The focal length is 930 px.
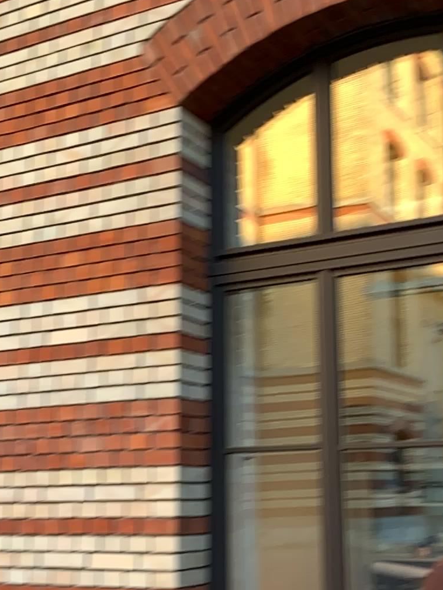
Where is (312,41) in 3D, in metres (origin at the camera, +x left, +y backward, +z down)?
(-0.39, -3.99, -1.08)

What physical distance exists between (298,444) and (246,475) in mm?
291

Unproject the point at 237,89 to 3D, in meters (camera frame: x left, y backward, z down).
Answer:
(-0.07, -4.17, -0.91)

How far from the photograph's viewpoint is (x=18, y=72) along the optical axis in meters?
4.67

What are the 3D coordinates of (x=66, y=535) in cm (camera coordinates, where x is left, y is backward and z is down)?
(67, -400, 104)

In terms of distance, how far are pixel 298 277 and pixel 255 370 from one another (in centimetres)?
64

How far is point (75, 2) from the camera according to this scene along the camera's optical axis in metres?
4.57

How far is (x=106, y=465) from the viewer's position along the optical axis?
3958mm

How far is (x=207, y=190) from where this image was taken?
13.4 ft

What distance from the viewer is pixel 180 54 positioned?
417 cm

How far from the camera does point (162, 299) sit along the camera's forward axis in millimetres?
3975

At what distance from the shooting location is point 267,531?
426cm

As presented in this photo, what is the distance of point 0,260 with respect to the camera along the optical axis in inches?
177

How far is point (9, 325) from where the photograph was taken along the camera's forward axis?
4386mm
